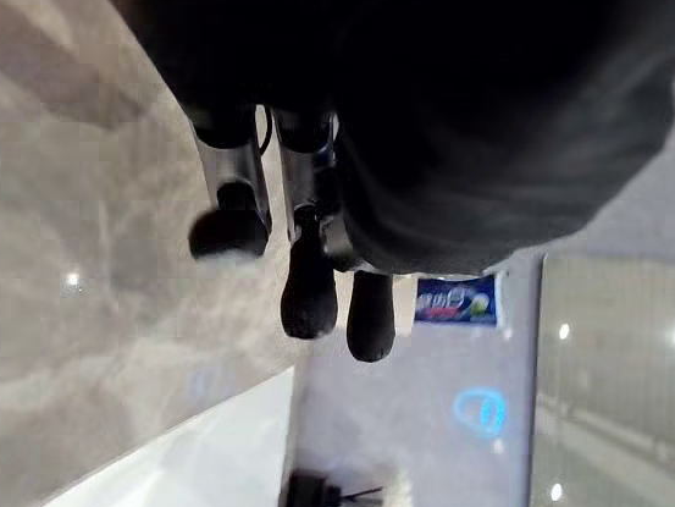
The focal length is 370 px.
Which is further into the scene, the point at 440,158 or the point at 60,177?
Answer:
The point at 60,177 is the farther one.
So how far away from us is the point at 98,420 in this picture?
Answer:
Roughly 22 cm from the viewpoint.
How far does the camera sit from the point at 132,70?
Answer:
The depth is 15 cm.
